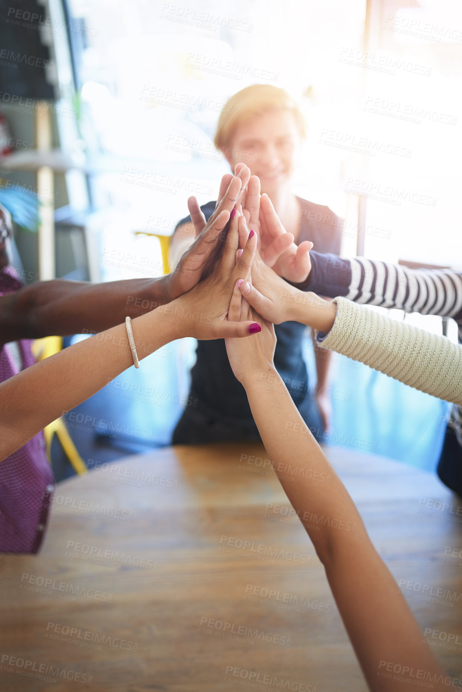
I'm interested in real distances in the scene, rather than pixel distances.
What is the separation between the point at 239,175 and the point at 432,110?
432 mm

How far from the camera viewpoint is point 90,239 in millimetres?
1949

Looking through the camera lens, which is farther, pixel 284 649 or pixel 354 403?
pixel 354 403

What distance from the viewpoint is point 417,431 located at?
1572mm

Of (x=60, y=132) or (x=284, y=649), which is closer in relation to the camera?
(x=284, y=649)

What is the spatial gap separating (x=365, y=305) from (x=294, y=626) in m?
0.49

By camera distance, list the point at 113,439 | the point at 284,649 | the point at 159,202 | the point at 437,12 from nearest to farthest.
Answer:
the point at 284,649
the point at 437,12
the point at 159,202
the point at 113,439

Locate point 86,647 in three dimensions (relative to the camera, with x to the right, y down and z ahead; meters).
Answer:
(-0.19, 0.41, 0.59)

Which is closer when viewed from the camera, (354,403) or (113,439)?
(354,403)

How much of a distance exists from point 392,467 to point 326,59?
787 mm

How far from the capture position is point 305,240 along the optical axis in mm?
795

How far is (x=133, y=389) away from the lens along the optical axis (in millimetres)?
2080

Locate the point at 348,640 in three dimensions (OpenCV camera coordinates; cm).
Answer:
(16, 40, 60)

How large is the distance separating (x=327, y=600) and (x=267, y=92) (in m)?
0.82

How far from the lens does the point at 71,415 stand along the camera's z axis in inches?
82.8

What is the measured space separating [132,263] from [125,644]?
900mm

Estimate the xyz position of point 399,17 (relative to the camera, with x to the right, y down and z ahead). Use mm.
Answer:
(281, -548, 729)

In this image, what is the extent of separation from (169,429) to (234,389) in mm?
919

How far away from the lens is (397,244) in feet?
2.61

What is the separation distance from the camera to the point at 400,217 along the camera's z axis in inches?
31.2

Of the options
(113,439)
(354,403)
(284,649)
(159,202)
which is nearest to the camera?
(284,649)

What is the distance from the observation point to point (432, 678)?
14.6 inches

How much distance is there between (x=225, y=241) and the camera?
58 centimetres
